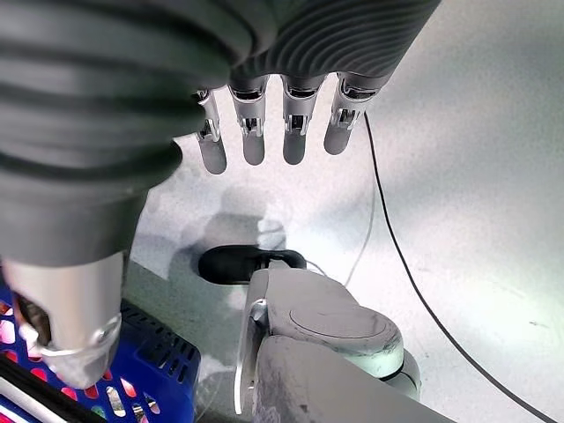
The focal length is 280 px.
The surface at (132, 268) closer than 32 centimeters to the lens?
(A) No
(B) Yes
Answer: A
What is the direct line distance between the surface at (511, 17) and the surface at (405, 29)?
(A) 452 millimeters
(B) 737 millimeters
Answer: B
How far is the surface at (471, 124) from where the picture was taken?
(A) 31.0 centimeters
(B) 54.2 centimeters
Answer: B
